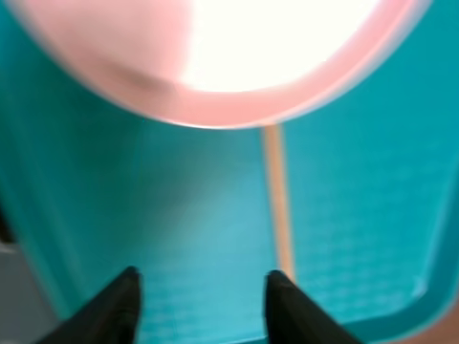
The off-center distance of the teal tray near (357, 191) from the gripper centerline is 10.5 centimeters right.
Projected onto the approach axis, the distance from the fingertips to the chopstick near (278, 200) comes to 10.9 centimeters.
I can touch the white plate near (231, 57) with my fingertips by moving 1.4 centimeters right, 5.5 centimeters up and 9.5 centimeters forward.
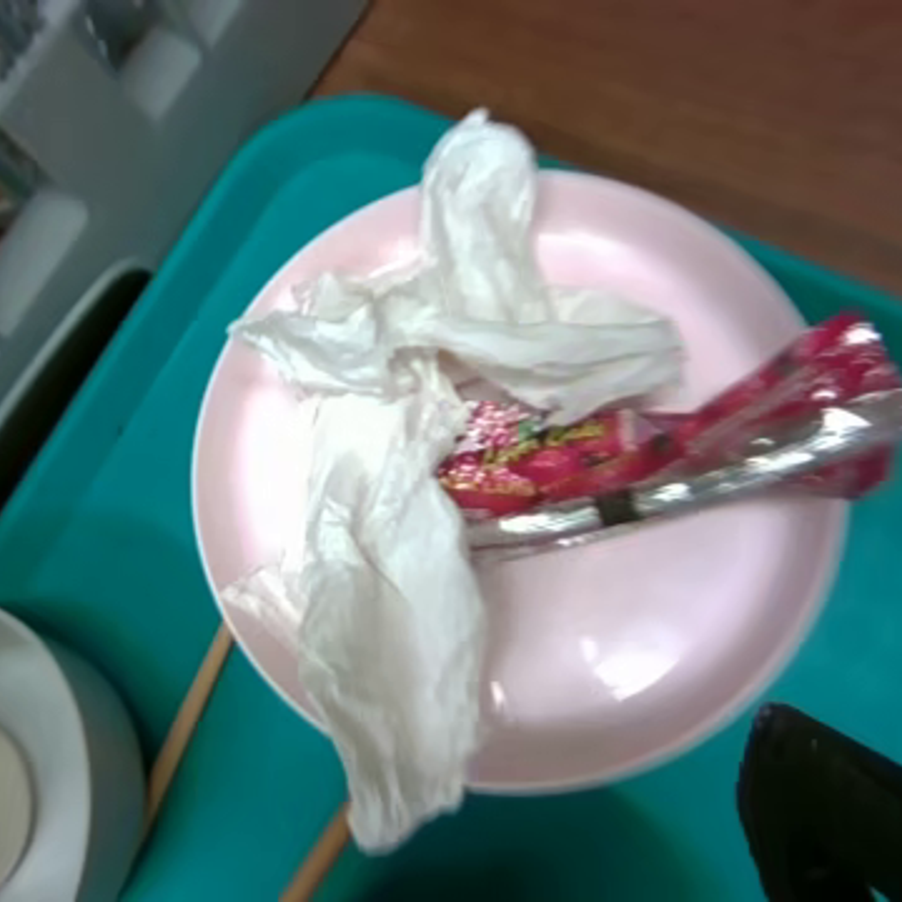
The off-center distance of the wrapper near (660, 452) from the gripper centerline is 7.8 centimeters right.
Projected onto the approach axis, the distance from the fingertips to the wrapper near (660, 452) comes to 11.5 centimeters.
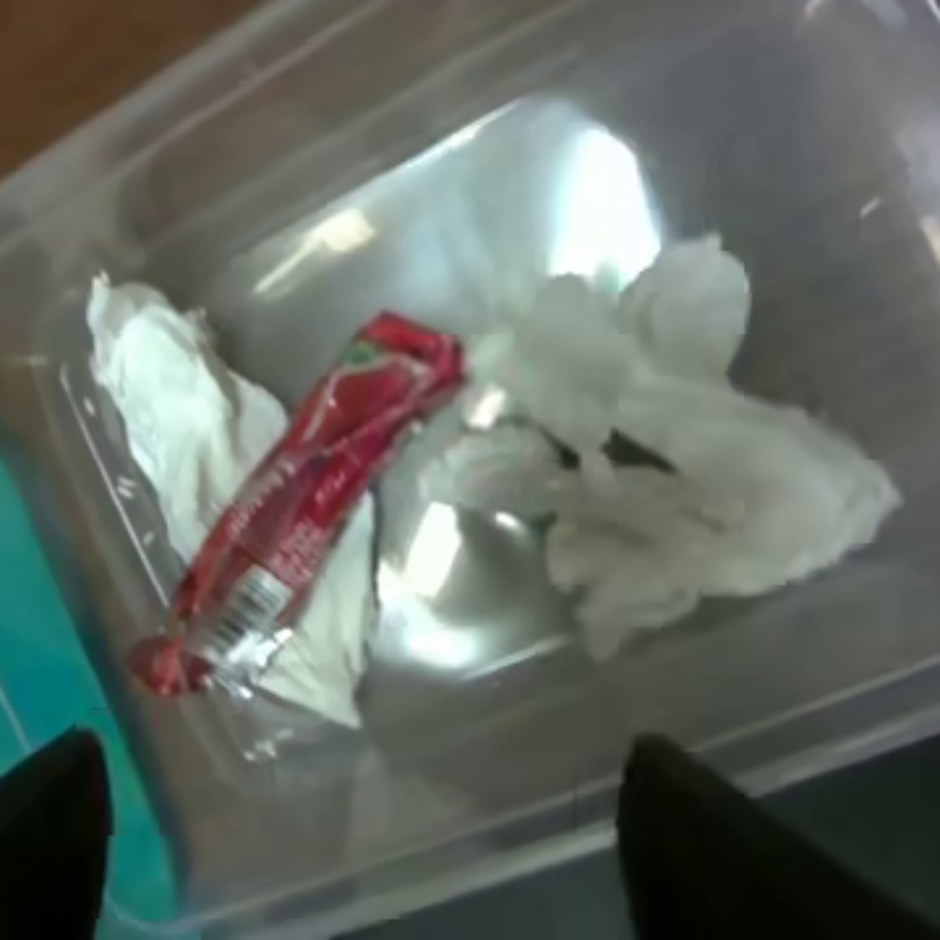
The off-center distance of the shiny red wrapper from the gripper centerline is 1.5 centimeters left.
Projected onto the approach axis, the distance from the fingertips to the shiny red wrapper comes to 16.1 centimeters.
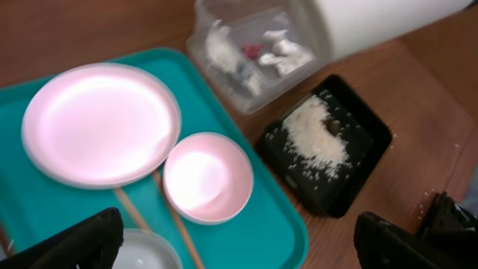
The off-center distance of the bowl near (146, 253) from the gripper centerline is 10.5 centimeters left.
Projected onto the approach axis, the distance from the fingertips to the bowl near (146, 253) comes to 11.4 centimeters.
